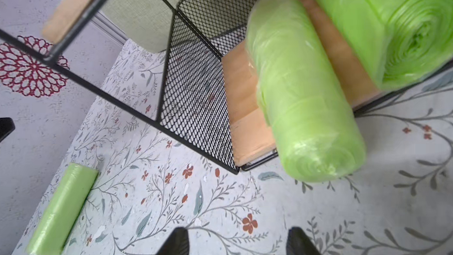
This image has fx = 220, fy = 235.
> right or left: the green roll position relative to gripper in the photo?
right
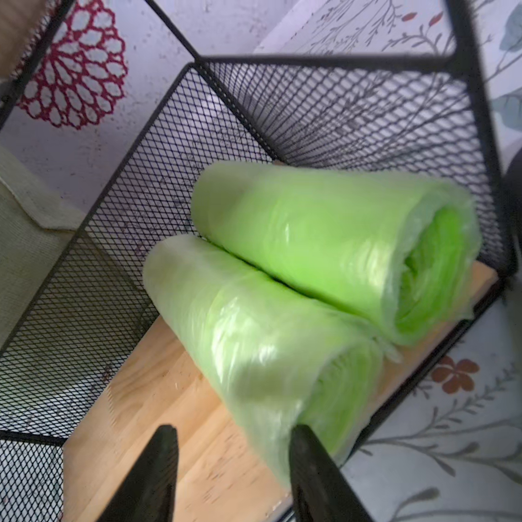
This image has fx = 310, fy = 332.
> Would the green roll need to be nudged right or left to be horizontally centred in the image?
left
